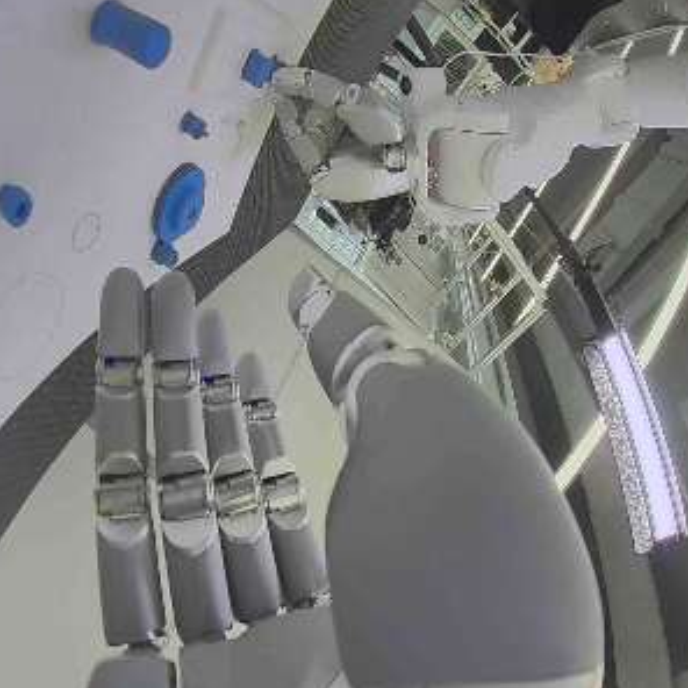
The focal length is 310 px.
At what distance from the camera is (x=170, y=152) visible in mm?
218

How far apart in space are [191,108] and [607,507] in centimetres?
277.5

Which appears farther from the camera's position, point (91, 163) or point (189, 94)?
point (189, 94)

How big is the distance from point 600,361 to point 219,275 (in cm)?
78.5

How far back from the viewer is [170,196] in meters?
0.237

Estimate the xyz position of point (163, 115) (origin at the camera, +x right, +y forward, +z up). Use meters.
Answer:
(-0.124, 0.186, 0.136)

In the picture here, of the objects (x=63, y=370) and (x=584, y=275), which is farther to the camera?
(x=584, y=275)

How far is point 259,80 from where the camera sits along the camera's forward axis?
219 mm

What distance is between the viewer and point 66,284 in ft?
0.558

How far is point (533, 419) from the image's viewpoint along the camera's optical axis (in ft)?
8.103

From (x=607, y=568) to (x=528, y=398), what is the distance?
1371mm

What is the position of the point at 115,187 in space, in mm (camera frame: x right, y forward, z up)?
(-155, 178, 95)

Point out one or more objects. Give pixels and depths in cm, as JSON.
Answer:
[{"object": "gear", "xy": [182, 201], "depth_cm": 25.0}]

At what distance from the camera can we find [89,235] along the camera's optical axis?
0.175 m

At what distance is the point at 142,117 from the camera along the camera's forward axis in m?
0.168

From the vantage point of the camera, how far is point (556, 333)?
2.652 metres

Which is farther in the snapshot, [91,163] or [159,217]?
[159,217]

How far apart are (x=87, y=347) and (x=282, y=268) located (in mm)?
1179
